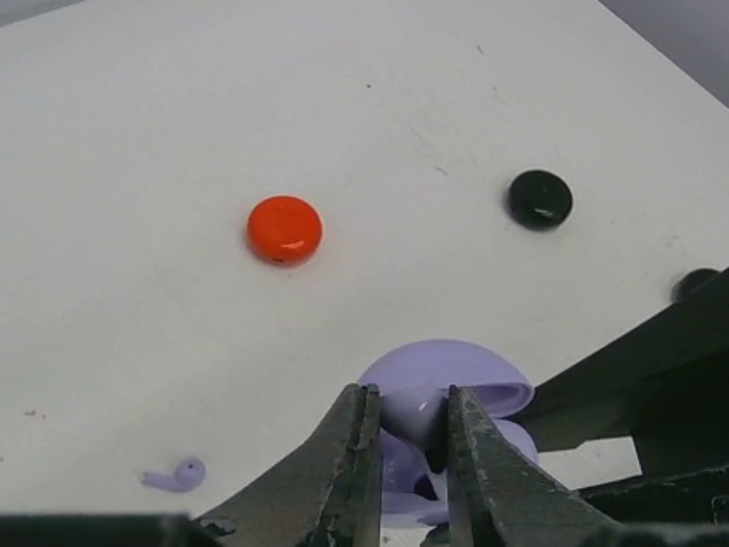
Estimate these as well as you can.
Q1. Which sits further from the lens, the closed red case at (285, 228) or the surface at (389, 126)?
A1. I'd go with the surface at (389, 126).

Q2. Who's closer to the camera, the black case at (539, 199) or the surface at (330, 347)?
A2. The surface at (330, 347) is closest.

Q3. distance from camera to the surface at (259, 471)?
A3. 38.0cm.

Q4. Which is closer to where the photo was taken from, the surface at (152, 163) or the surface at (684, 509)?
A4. That's the surface at (684, 509).

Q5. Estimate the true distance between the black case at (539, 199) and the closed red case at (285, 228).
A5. It's about 18.7cm.

